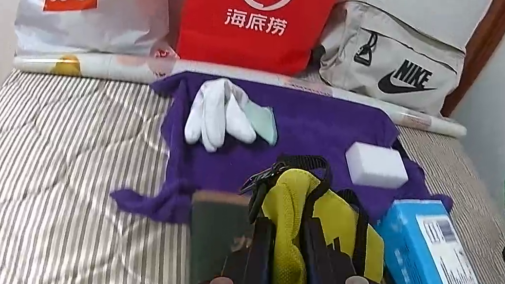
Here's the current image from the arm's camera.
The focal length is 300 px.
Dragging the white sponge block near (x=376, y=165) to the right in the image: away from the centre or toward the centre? Away from the centre
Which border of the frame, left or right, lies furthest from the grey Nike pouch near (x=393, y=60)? Left
